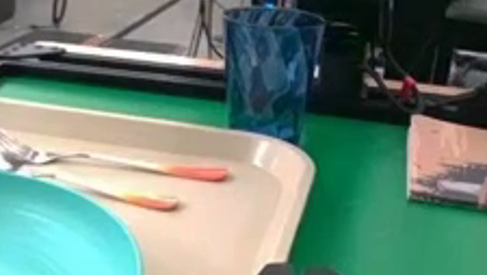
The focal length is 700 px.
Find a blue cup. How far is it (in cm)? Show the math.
Location: (275, 72)
Opposite edges: (226, 65), (309, 78)
Span in pixels = √((309 − 226)² + (78 − 65)²) = 84 px
Physical span ≈ 7.3 cm
Distance = focal length × physical span ÷ span in pixels = 700 × 7.3 ÷ 84 = 60.8 cm
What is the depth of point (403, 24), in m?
1.078
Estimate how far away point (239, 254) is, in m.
0.452
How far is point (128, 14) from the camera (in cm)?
480.5
